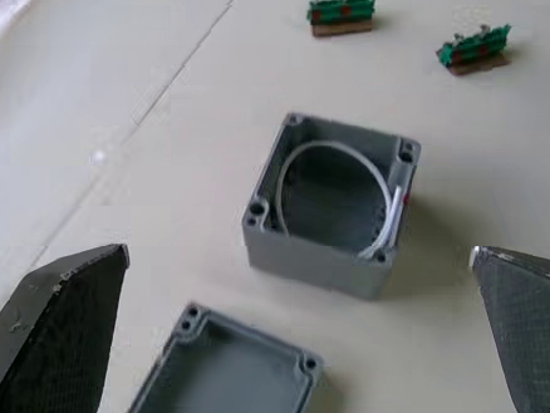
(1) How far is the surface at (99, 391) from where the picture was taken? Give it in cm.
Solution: 8.4
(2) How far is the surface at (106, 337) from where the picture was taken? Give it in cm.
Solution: 8.6
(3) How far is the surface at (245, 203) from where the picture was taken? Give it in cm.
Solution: 29.1
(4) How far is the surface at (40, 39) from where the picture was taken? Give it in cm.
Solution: 37.3
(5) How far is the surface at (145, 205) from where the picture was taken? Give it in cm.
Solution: 29.5
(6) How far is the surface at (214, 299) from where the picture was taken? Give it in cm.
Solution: 25.8
